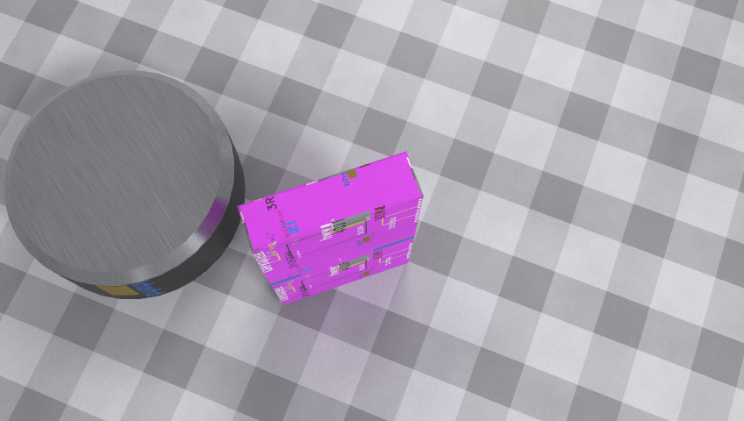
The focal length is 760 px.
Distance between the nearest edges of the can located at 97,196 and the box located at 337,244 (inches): 0.8
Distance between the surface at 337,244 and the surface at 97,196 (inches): 3.8
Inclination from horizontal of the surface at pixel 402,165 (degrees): 0
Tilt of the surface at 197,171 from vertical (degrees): 90
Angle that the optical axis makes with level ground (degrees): 73
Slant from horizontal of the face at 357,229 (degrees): 90
